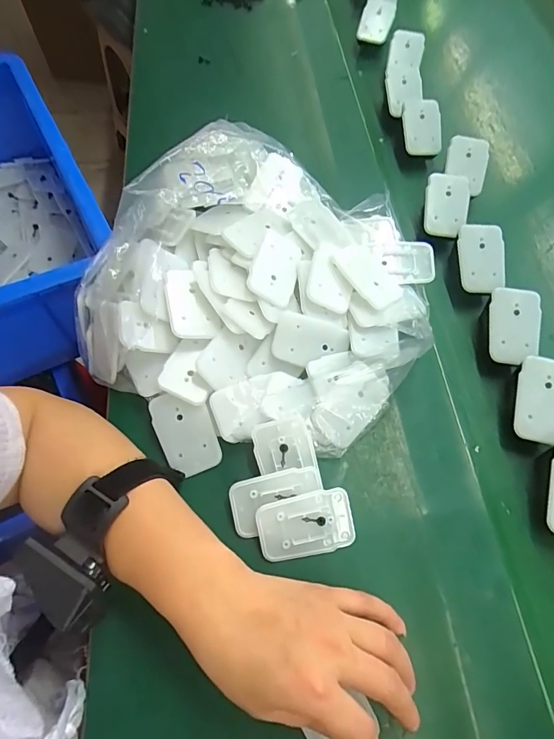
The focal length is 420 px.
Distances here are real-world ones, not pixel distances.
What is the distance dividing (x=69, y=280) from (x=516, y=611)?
453 millimetres

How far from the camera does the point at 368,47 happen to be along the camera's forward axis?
57.0 cm

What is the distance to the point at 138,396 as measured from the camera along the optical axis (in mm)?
355

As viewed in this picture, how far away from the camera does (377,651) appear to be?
24.6cm

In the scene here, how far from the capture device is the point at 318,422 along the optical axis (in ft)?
1.12

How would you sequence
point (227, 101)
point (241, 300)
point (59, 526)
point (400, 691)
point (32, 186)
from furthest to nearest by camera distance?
point (227, 101) > point (32, 186) > point (241, 300) > point (59, 526) > point (400, 691)

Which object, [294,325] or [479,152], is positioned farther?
[479,152]

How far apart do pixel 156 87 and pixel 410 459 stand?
0.70m

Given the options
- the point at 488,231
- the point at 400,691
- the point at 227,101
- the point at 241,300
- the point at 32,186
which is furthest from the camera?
the point at 227,101

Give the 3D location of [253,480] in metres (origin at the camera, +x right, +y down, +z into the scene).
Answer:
(-0.017, 0.083, 0.319)

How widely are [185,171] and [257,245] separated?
92mm

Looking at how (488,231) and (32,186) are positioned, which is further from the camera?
(32,186)

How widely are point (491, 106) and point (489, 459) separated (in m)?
0.43

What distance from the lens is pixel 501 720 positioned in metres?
0.28

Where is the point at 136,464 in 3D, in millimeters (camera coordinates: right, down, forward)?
(-98, 66, 295)

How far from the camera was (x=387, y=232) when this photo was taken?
0.42 metres

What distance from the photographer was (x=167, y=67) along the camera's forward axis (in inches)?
23.68

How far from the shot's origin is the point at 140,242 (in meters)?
0.40

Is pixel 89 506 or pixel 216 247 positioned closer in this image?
pixel 89 506

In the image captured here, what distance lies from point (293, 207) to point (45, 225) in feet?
1.10

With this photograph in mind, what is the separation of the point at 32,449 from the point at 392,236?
1.167 ft

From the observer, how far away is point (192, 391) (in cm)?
34.6

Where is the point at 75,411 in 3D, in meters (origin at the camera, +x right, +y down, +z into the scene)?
(-0.153, 0.032, 0.322)
